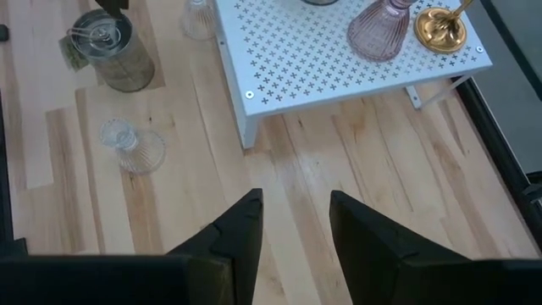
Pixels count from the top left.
**Between the white board located at (322, 59) and the spot at (448, 99), which is further from where the shot was taken? Reply in plain English.**
The spot at (448, 99), I'd say.

**Next, the distance between the spot at (10, 232) and the white board located at (322, 59). Reply in plain English.**
Around 45.6 cm.

**Need the farther of the spot at (212, 285) and the spot at (393, 218) from the camera. Reply in plain English.**
The spot at (393, 218) is farther.

**how far apart the spot at (393, 218) and the spot at (212, 285)
Reply in plain English.**
I get 43.1 cm.

